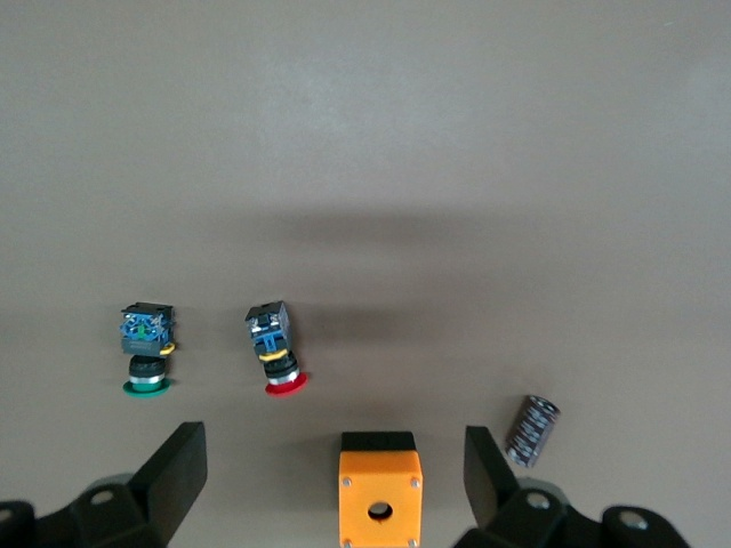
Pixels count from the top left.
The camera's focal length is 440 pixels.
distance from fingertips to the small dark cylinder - 30.9 cm
